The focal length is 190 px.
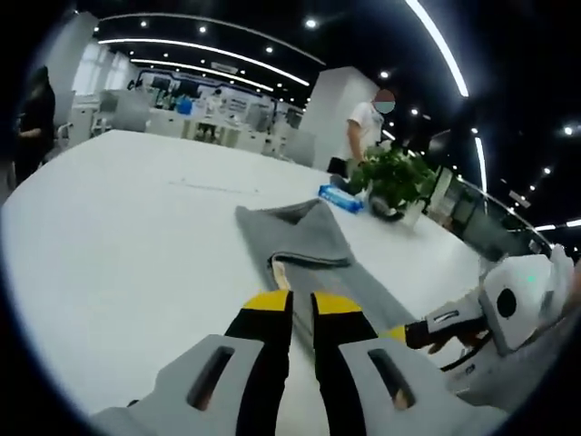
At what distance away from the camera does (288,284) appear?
0.718 ft

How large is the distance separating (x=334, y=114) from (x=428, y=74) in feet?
6.459

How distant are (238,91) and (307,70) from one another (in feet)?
7.337

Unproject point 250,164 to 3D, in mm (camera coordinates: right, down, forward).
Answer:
(-197, -187, 759)

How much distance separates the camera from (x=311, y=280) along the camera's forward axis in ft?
0.797

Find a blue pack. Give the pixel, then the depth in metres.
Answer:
[339, 197], 0.680 metres

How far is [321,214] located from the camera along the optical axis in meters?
0.359

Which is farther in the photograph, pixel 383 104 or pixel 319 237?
pixel 383 104

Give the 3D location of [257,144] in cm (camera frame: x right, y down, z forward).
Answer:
(-59.0, -94.8, 263.6)

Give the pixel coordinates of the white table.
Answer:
(119, 236)

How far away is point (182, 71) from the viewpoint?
3759 millimetres

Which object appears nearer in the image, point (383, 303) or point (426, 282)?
point (383, 303)

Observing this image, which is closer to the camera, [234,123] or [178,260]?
[178,260]

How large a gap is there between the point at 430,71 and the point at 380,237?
3.381 metres

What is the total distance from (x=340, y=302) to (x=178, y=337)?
147 mm

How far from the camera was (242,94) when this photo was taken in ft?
16.234

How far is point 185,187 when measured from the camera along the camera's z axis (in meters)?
0.379

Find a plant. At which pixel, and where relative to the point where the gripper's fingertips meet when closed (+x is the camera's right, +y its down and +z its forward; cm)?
(396, 177), offset (37.9, -17.7, 54.3)

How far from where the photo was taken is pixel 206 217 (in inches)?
12.24

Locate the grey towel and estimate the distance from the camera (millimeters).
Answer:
(312, 245), 294 millimeters

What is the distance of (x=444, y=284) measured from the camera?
394 millimetres
